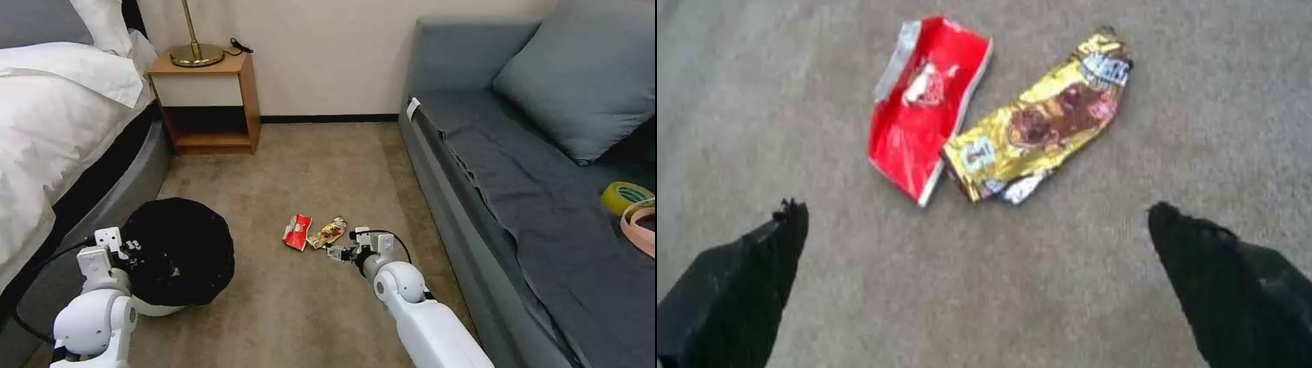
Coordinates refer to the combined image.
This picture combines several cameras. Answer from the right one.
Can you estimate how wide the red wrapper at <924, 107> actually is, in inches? 3.3 inches
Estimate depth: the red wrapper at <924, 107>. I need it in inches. 16.1 inches
